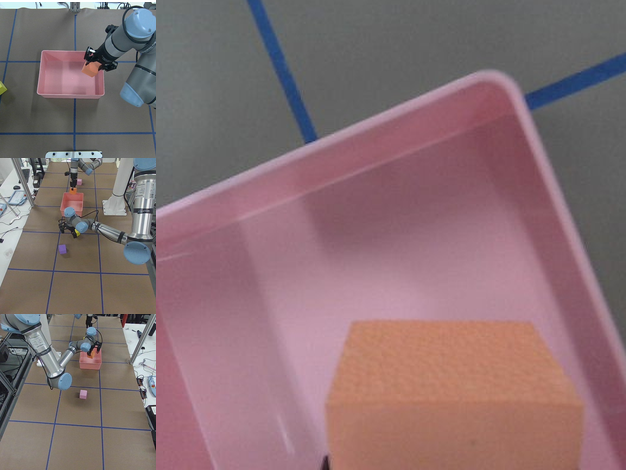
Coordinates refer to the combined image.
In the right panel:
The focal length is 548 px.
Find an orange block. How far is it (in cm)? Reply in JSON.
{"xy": [453, 397], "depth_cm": 10.7}
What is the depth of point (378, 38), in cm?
34.9
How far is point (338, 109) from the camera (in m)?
0.362
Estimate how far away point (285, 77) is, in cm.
37.3
